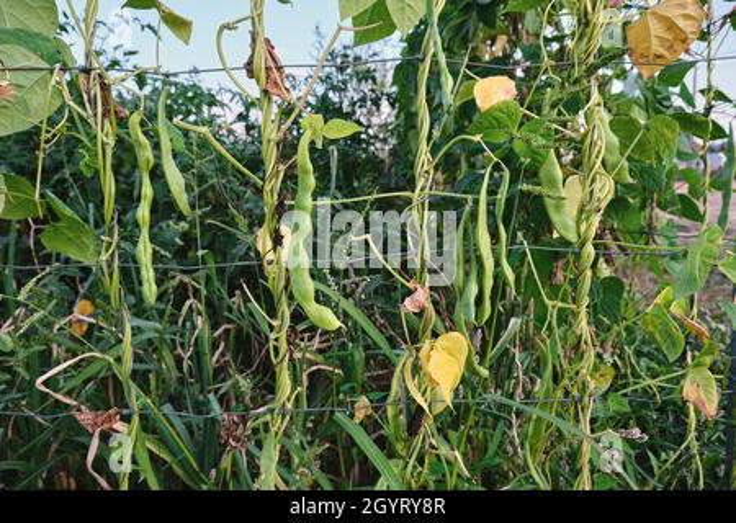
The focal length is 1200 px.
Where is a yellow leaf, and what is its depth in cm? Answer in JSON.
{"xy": [414, 388], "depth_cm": 95.4}
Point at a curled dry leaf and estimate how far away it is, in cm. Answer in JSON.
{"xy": [270, 71], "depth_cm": 90.5}
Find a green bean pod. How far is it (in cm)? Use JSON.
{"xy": [301, 239], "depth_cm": 90.9}
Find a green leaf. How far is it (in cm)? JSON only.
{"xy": [360, 321], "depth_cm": 116.0}
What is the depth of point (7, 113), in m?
0.98
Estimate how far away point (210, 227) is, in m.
1.65
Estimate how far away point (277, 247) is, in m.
0.93
